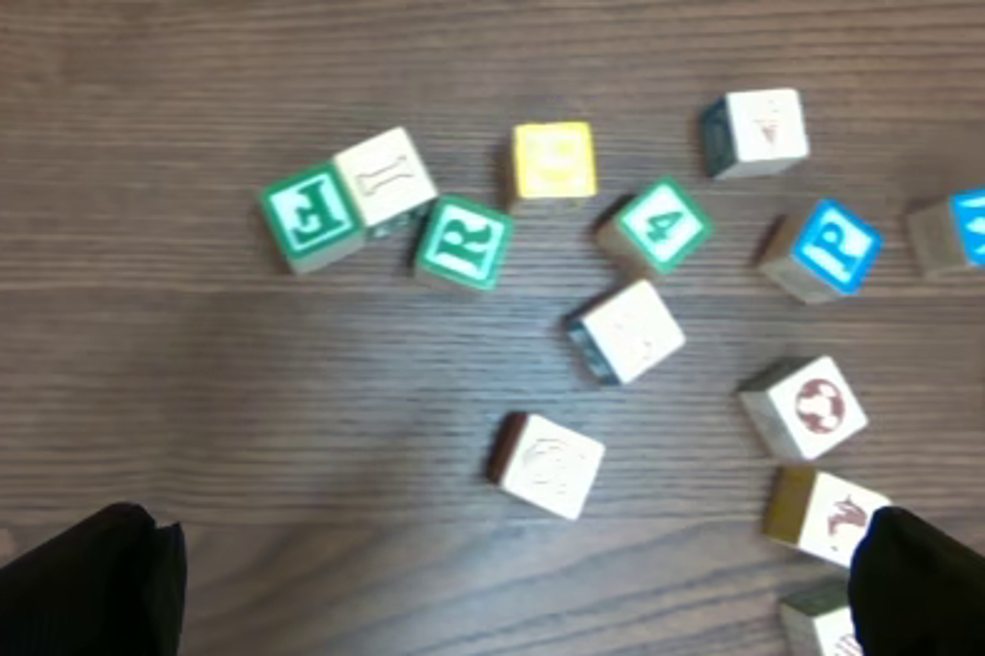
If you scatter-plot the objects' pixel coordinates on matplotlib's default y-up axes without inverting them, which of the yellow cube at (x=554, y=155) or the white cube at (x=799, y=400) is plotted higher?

The white cube

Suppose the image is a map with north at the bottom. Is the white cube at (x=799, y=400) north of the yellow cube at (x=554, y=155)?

Yes

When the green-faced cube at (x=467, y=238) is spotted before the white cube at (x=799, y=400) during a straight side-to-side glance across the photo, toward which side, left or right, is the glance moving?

Right

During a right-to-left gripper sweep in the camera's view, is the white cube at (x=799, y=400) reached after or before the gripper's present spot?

Before

